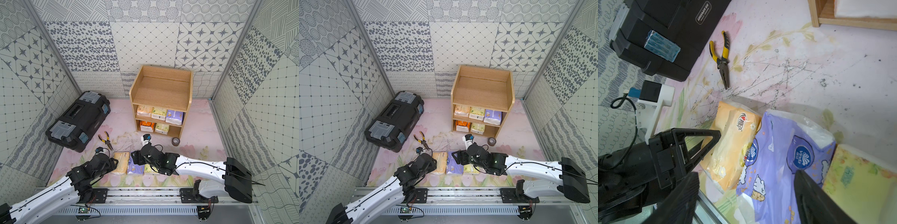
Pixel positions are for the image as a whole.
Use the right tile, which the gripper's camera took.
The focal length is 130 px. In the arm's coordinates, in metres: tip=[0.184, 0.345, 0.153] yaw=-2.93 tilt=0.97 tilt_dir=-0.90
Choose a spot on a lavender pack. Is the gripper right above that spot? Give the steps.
Lavender pack: pixel (779, 161)
Spot straight below the gripper: (786, 169)
Offset right in the image ≈ -0.008 m
Offset up in the image ≈ 0.010 m
Image right, in the arm's axes = (cos(yaw), sin(yaw)) = (cos(-2.93), sin(-2.93)) = (-0.978, -0.210)
Image up, in the arm's axes = (-sin(yaw), cos(yaw)) = (0.210, -0.978)
Move = offset right * image right + offset up * image up = -0.008 * (-0.978, -0.210) + 0.010 * (0.210, -0.978) = (0.010, -0.008) m
Target = tip + move = (0.184, 0.345) + (0.010, -0.008) = (0.194, 0.337) m
Distance to move = sqrt(0.010^2 + (-0.008)^2) = 0.013 m
Lined up (within 0.02 m)? 0.013 < 0.02, so yes
